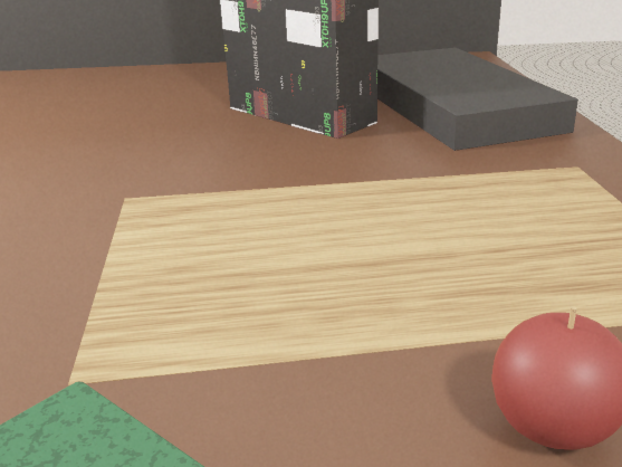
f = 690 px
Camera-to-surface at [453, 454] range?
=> 0.315 m
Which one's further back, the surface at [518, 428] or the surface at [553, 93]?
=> the surface at [553, 93]
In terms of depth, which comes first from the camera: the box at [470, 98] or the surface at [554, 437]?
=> the surface at [554, 437]
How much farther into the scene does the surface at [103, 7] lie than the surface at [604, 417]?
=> 0.670 m
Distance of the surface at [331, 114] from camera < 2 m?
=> yes
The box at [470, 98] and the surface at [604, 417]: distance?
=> 0.461 m
